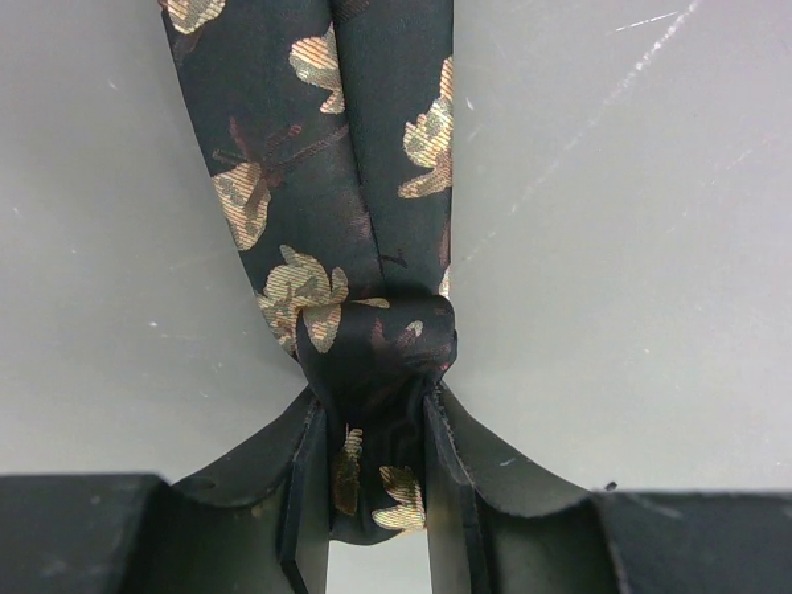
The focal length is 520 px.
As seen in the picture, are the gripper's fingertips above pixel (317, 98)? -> No.
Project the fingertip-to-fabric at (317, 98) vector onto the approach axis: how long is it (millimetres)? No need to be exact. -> 13 millimetres from the fingertips.
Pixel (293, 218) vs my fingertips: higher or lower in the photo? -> Pixel (293, 218) is higher in the photo.
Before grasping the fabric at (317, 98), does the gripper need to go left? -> yes
